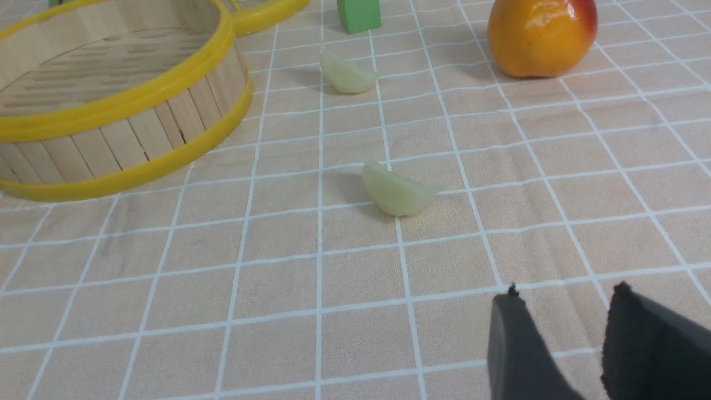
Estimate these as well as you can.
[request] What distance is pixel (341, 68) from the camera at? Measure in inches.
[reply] Approx. 17.1 inches
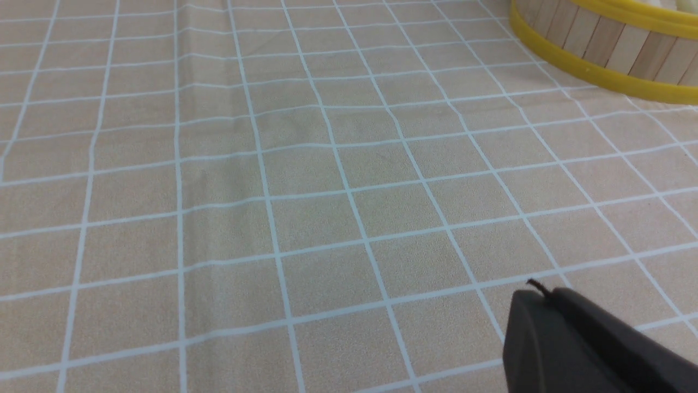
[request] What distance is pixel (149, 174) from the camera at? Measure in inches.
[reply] Approx. 11.4 inches
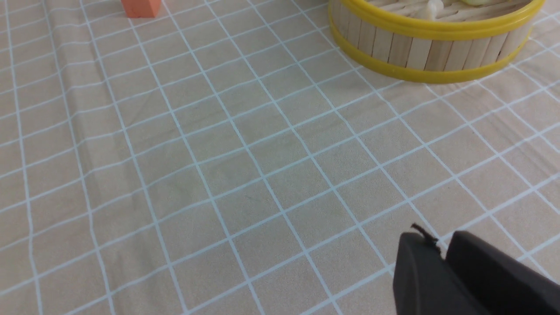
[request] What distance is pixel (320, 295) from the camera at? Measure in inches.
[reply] Approx. 11.2 inches
